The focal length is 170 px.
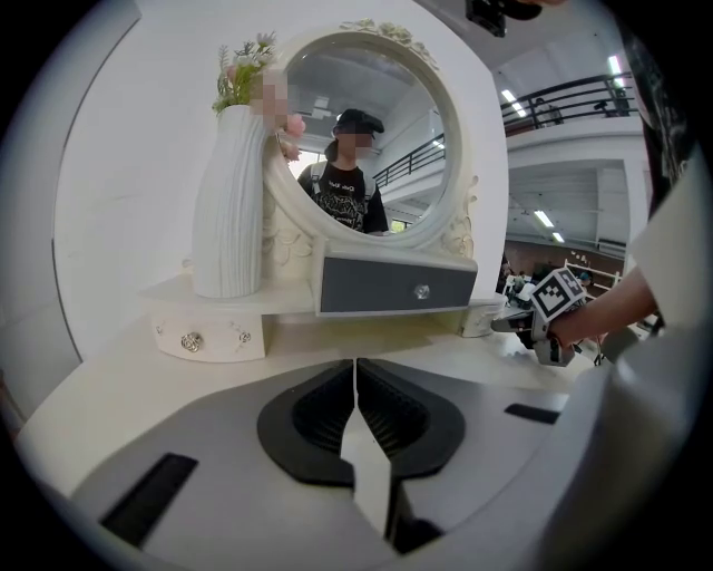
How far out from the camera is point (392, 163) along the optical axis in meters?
2.998

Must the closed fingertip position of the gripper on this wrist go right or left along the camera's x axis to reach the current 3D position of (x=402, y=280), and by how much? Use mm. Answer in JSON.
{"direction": "right", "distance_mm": 46}

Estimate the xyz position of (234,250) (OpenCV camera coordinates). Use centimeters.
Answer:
(-13.7, -3.7, 16.5)

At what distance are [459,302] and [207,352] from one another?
0.363m

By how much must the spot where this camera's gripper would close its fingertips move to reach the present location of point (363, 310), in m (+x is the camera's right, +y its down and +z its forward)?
(0.001, -0.023, 0.073)

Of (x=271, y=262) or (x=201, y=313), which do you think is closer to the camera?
(x=201, y=313)

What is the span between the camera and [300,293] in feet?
0.737

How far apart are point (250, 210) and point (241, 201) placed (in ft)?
0.048

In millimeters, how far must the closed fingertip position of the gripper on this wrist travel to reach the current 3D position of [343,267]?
90

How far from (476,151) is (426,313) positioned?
0.514m

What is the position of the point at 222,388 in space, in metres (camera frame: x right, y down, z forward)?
(-0.151, 0.121, 0.143)

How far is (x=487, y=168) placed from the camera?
399 mm

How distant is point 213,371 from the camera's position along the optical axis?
160 millimetres

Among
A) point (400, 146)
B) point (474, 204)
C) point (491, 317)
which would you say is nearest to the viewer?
point (491, 317)

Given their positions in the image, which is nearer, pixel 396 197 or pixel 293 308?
pixel 293 308

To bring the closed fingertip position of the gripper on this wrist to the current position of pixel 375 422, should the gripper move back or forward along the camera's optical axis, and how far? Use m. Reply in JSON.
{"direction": "back", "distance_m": 0.029}

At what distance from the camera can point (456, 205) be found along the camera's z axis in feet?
1.214

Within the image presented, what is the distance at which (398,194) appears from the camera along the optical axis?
3.089 metres

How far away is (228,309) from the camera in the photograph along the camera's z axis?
16.0 centimetres

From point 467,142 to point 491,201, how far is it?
8.36 inches

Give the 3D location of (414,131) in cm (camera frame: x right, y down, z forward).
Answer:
(108.4, -275.2, 233.7)

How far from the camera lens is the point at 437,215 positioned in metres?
0.364

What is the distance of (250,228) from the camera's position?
17.5 centimetres

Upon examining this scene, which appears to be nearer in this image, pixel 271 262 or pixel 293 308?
pixel 293 308

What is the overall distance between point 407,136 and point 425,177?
0.978m

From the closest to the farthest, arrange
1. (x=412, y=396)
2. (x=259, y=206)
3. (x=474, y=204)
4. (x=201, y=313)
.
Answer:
(x=412, y=396)
(x=201, y=313)
(x=259, y=206)
(x=474, y=204)

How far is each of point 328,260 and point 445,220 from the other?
0.345 meters
